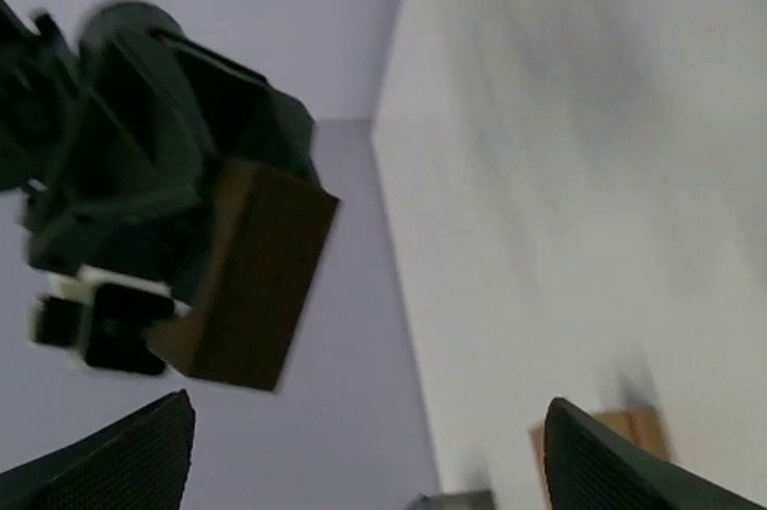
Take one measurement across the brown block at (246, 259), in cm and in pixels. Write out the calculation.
Actual size ≈ 5.8 cm
Edge pixels: (207, 379), (276, 172)
Size in the image = √((276 − 207)² + (379 − 172)²) = 218 px
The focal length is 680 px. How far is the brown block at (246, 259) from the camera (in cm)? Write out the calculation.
Distance from the camera = focal length × actual size ÷ size in the image = 680 × 5.8 ÷ 218 = 18.1 cm
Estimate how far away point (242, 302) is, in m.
0.180
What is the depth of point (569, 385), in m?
0.445
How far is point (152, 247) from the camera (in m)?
0.277
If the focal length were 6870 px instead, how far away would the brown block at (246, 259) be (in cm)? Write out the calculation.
Distance from the camera = focal length × actual size ÷ size in the image = 6870 × 5.8 ÷ 218 = 182.8 cm
